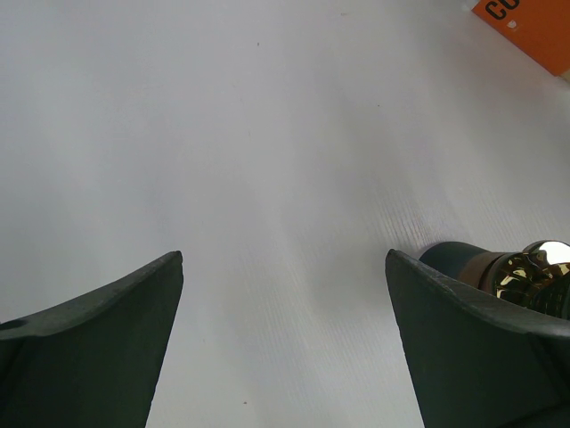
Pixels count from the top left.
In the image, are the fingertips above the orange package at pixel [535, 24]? No.
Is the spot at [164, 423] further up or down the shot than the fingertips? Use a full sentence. In the shot, the spot at [164, 423] appears further down.
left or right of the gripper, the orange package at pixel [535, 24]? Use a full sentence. To reach the orange package at pixel [535, 24], the hand has to go right.
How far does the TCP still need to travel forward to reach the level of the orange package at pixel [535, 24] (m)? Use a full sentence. Along the gripper's pointing direction, the orange package at pixel [535, 24] lies ahead of the fingertips by 0.319m.
